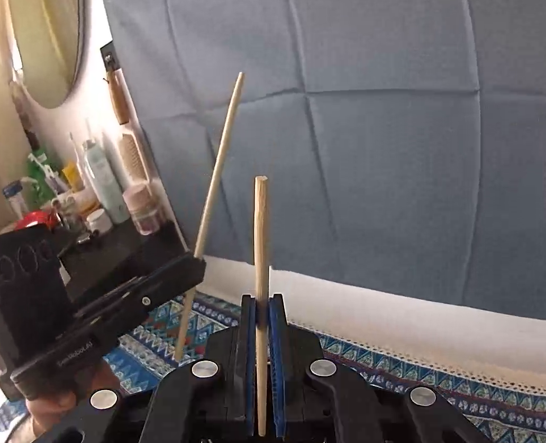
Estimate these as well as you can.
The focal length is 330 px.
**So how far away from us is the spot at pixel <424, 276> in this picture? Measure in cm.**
42.7 centimeters

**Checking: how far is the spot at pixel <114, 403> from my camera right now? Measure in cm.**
6.2 centimeters

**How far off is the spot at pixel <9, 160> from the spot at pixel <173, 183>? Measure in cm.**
70.3 centimeters

